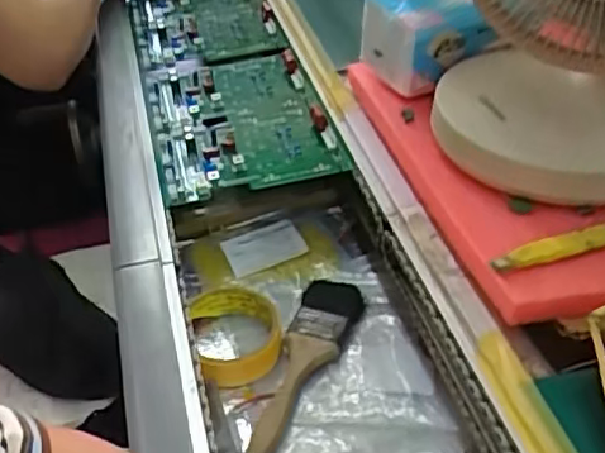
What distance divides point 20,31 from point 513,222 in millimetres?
614

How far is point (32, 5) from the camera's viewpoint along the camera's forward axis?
0.781 m

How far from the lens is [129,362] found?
536 mm

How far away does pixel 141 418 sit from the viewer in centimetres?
51.7

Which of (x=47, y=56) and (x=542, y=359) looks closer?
(x=542, y=359)

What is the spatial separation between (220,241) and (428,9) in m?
0.281

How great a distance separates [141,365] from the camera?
0.527 metres

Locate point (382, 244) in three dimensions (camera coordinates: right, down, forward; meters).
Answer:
(0.065, 0.015, 0.621)

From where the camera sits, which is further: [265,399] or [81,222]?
[81,222]

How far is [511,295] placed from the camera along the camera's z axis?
0.480m

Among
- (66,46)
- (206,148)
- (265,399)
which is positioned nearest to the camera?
(265,399)

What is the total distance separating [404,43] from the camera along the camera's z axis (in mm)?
653

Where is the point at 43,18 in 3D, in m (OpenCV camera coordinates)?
(-0.280, -0.225, 0.793)

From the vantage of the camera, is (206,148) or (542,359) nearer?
(542,359)

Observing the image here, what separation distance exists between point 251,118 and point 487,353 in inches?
14.01

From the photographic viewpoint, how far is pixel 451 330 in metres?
0.525

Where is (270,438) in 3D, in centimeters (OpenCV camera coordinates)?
(-2.4, 15.6, 54.9)

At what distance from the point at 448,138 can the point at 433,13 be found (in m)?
0.132

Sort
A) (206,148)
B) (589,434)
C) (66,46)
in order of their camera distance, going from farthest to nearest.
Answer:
(66,46)
(206,148)
(589,434)

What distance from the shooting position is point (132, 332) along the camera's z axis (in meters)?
0.546

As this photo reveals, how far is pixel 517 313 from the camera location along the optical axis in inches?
18.84

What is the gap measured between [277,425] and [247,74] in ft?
1.328

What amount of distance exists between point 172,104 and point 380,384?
348 millimetres
